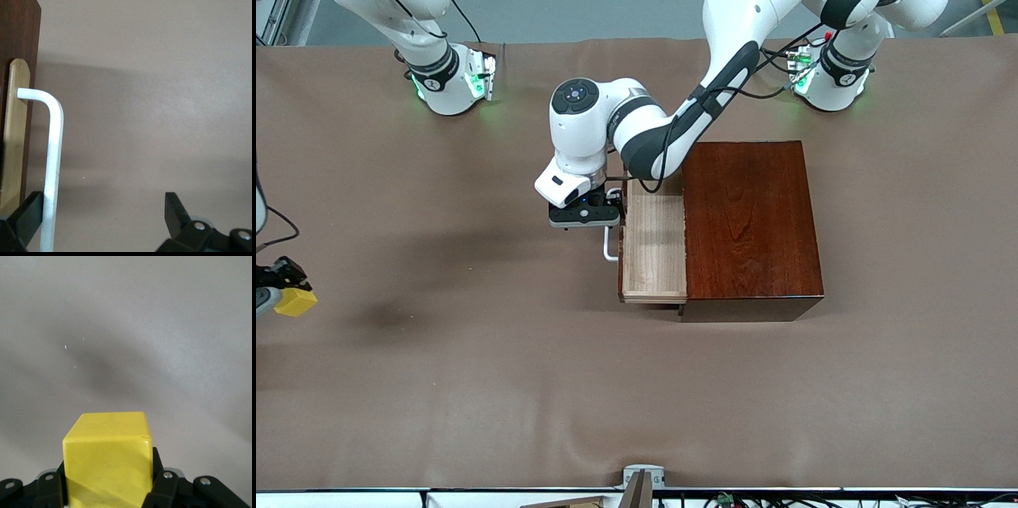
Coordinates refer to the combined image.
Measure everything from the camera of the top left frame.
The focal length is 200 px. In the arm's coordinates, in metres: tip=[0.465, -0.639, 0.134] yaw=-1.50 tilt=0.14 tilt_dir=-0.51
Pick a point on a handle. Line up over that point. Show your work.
Handle: pixel (54, 158)
Where the gripper would land: (104, 171)
Offset right in the picture ≈ -0.034 m
Offset up in the picture ≈ 0.042 m
Picture right, in the arm's axes = (cos(yaw), sin(yaw)) = (cos(-1.50), sin(-1.50)) = (0.071, -0.997)
Picture up, in the arm's axes = (-sin(yaw), cos(yaw)) = (0.997, 0.071)
Move = offset right × picture right + offset up × picture up = -0.034 × (0.071, -0.997) + 0.042 × (0.997, 0.071) = (0.039, 0.037) m
New position = tip + move = (0.465, -0.639) + (0.039, 0.037) = (0.504, -0.602) m
Distance to move = √(0.039² + 0.037²) = 0.054 m
Already lined up (within 0.02 m)? 0.054 ≥ 0.02, so no
